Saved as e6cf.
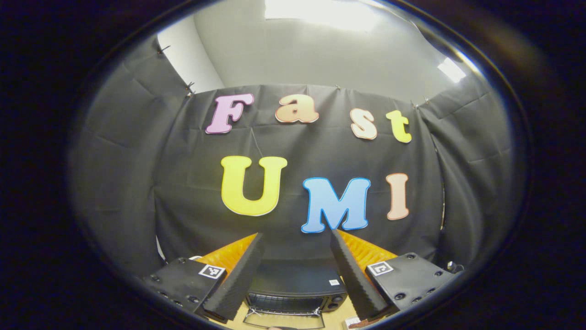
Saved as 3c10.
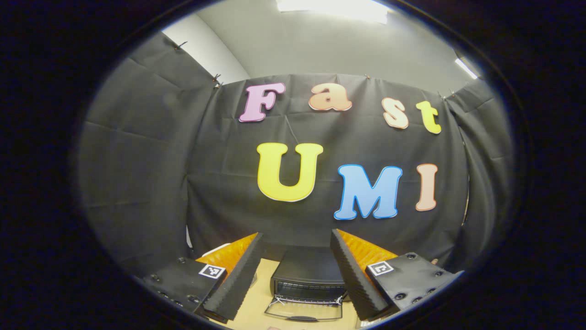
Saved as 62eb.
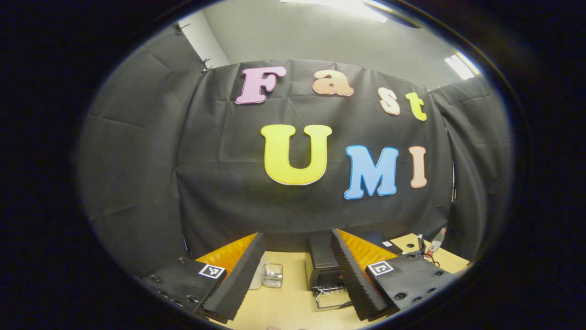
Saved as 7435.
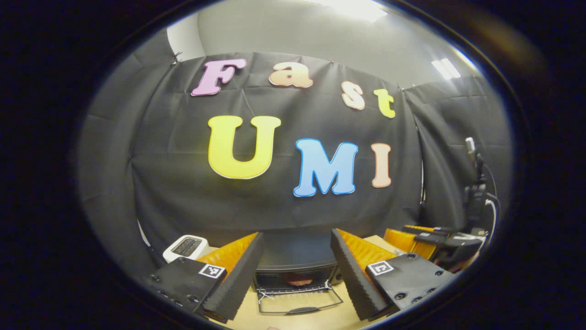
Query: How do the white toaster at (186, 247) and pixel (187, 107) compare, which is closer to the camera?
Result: white toaster at (186, 247)
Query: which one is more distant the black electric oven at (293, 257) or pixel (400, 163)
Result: pixel (400, 163)
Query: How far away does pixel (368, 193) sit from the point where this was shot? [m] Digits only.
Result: 0.794
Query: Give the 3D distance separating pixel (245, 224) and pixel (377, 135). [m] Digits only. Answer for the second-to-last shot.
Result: 0.931
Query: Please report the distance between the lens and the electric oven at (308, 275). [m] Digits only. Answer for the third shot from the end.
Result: 0.377
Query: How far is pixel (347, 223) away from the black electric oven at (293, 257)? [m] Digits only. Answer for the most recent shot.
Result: 0.486
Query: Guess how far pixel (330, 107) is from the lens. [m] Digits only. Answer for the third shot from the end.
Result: 0.753
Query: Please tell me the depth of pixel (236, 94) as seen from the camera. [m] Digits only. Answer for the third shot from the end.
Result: 0.893
